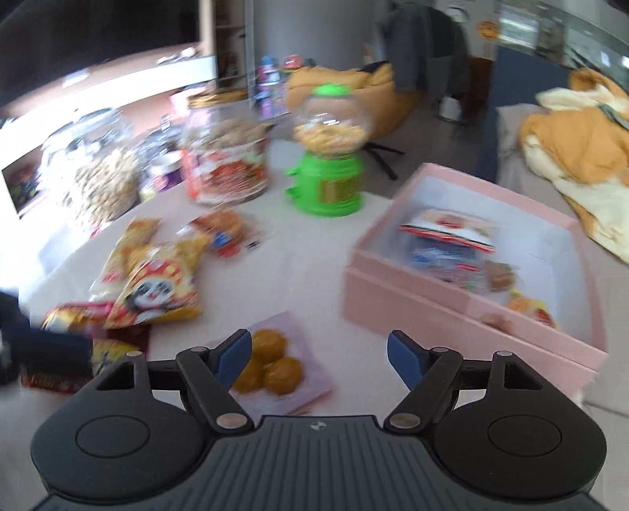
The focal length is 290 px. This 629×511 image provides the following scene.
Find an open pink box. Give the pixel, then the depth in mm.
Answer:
[444, 313], 168 mm

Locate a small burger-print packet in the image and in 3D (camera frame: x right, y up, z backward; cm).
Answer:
(223,232), at (-9.4, 3.3, -27.8)

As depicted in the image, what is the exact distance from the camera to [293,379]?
6.99 inches

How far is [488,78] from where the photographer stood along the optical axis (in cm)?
171.2

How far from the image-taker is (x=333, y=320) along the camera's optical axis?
0.738ft

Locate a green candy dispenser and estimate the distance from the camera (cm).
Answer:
(328, 172), 31.3 cm

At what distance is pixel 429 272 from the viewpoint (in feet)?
0.796

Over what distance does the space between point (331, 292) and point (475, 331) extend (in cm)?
12.3

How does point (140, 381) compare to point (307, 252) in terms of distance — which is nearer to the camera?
point (140, 381)

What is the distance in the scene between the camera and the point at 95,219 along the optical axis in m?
0.516

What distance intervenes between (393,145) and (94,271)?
7.377 ft

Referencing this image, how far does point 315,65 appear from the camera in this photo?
120.37 inches

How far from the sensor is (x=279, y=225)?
322mm

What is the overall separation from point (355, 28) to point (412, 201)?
4.591 m

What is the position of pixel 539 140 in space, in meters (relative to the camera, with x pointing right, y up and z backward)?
(0.683, 0.388, -0.655)

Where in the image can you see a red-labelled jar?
(223, 157)

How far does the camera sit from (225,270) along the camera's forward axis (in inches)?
10.50

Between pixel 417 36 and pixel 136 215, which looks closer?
pixel 136 215

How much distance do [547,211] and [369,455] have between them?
335mm

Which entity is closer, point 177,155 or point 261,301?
point 261,301

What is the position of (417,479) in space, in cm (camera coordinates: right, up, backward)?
(1.6, -3.5, -3.7)

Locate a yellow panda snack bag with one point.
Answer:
(157,291)

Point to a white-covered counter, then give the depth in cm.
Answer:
(299, 251), 28.8 cm
